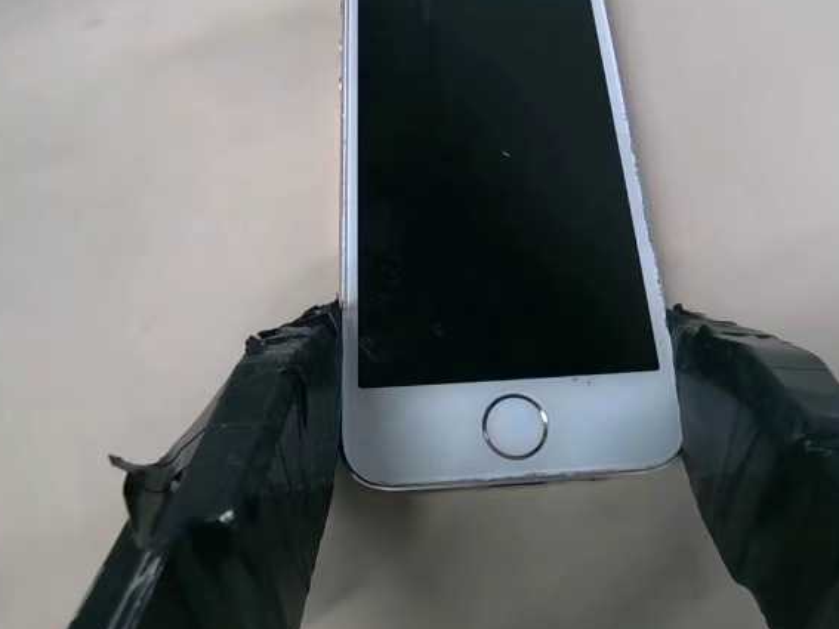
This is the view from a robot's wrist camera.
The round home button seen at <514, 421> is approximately 10 millimeters in width.
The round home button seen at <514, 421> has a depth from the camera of 95 millimeters.
